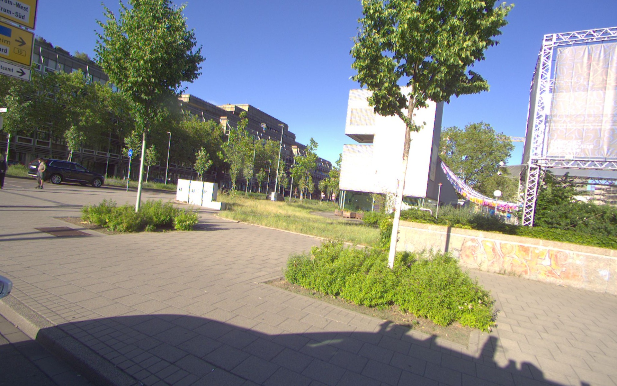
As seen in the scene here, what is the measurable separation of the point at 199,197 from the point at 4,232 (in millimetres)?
12962

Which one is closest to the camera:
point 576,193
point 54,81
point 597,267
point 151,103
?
point 597,267

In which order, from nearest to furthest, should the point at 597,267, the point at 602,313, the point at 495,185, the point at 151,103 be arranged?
the point at 602,313 → the point at 597,267 → the point at 151,103 → the point at 495,185

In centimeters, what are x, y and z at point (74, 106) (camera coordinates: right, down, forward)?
(-3705, -1438, 4990)

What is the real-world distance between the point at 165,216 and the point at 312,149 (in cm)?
3030

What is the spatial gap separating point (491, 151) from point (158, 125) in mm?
74248

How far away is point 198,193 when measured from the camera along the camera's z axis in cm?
1933

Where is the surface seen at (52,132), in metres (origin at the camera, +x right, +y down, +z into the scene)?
(-45.46, -11.76, 55.96)

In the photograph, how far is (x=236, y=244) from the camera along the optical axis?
7525 millimetres

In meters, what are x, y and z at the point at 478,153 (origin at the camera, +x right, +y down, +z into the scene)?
(34.06, -9.37, 63.94)

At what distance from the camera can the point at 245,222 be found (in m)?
11.9

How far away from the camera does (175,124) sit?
359 inches

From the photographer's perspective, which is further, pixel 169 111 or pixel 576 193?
pixel 576 193

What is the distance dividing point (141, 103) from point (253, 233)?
4614 mm

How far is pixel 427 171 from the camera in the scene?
31326 mm

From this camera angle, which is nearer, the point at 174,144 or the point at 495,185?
the point at 495,185

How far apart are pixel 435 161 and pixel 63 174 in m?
33.5

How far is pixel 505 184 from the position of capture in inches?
2664

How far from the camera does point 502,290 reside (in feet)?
19.8

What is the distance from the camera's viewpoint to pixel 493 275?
7.44 m

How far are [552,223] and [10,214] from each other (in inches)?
724

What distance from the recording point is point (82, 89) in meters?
49.7

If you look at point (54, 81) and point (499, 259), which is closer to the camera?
point (499, 259)
